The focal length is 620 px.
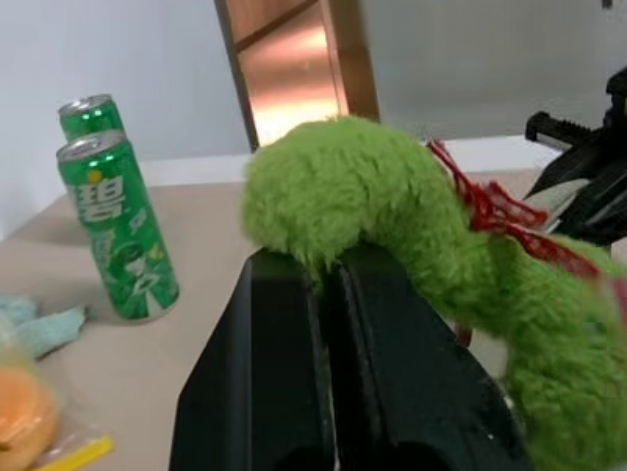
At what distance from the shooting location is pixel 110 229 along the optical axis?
0.44m

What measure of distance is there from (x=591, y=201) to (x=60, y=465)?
0.32 m

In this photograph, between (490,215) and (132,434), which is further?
(132,434)

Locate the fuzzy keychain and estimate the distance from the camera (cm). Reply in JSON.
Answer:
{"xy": [444, 258], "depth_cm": 10.7}

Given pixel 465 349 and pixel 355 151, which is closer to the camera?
pixel 465 349

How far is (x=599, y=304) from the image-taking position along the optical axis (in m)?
0.11

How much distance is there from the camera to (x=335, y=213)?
90 millimetres

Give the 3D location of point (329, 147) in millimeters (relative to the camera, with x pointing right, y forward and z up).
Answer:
(2, 96, 14)

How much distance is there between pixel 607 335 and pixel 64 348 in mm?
441

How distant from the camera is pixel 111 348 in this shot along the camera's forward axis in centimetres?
45.8

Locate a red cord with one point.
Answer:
(512,215)

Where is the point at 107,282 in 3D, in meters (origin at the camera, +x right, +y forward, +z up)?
(-0.159, 0.465, -0.036)

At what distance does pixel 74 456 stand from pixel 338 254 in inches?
13.25

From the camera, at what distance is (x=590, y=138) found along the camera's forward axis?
0.838 ft

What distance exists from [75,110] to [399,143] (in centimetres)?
52.1

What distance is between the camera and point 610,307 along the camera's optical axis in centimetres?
10.8

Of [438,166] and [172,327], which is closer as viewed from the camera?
[438,166]

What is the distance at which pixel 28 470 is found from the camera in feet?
1.15

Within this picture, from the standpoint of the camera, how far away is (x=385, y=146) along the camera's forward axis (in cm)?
10.0
